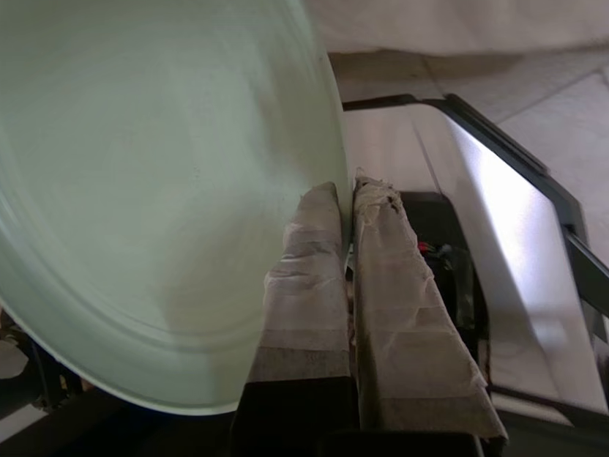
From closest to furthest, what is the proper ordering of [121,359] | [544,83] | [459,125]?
1. [121,359]
2. [459,125]
3. [544,83]

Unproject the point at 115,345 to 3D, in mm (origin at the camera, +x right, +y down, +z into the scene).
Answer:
(-85, 52, 211)

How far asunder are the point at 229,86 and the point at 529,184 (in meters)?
0.37

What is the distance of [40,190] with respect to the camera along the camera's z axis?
209mm

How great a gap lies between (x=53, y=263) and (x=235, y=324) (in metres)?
0.09

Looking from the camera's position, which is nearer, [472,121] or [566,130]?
[472,121]

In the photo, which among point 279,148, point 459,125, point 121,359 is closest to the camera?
point 279,148

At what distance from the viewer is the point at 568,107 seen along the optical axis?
61.9cm

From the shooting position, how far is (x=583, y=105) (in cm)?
60.9

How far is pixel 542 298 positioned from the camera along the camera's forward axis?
46.5cm

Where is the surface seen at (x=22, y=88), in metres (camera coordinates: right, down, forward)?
(-0.115, -0.057, 0.190)

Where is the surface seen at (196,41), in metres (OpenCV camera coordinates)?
(-0.036, -0.063, 0.157)

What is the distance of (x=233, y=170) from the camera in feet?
0.59

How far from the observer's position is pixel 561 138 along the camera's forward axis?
0.63 meters

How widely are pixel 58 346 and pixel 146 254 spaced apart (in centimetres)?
5.5

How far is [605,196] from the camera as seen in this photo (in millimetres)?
625

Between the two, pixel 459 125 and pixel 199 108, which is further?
pixel 459 125

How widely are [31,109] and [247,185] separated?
99 millimetres

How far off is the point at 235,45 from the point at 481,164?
364 millimetres

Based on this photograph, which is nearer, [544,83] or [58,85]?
[58,85]

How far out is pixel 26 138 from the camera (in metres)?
0.20

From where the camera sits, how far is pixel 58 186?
0.685 feet

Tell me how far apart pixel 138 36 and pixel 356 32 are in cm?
15.3
